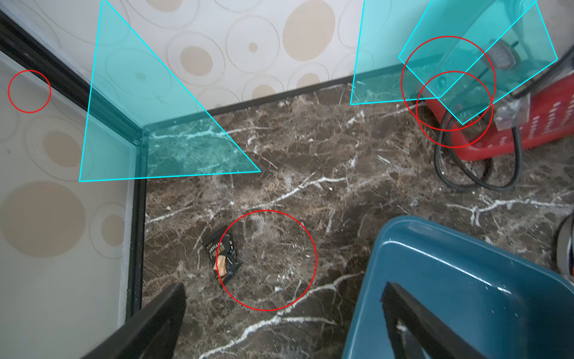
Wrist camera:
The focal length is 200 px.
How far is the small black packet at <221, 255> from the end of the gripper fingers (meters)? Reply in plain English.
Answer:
From the end effector fingertips to the small black packet at <221, 255> it is 0.264 meters.
